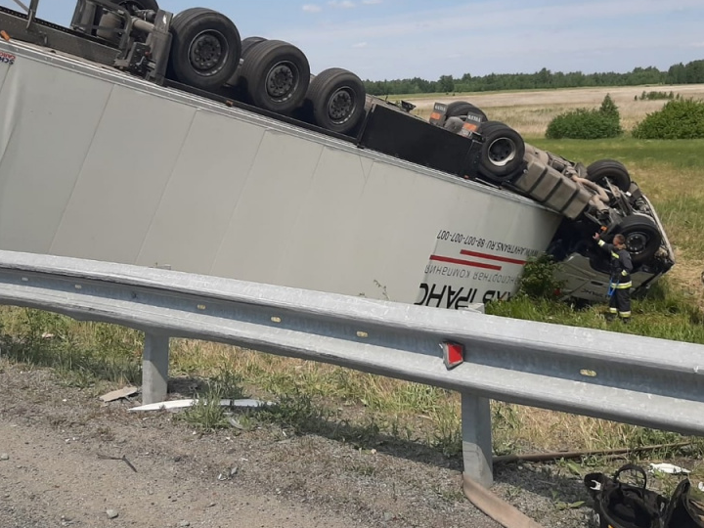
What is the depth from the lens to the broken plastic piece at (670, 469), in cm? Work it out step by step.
Opposite edges: (648, 467), (690, 471)
True size across the line of sight ≈ 14.8 cm
Apparent size = sqrt((690 - 648)^2 + (471 - 467)^2) = 42 px
Focal length ≈ 830 px
Depth = focal length * true size / apparent size = 830 * 14.8 / 42 = 292.5 cm
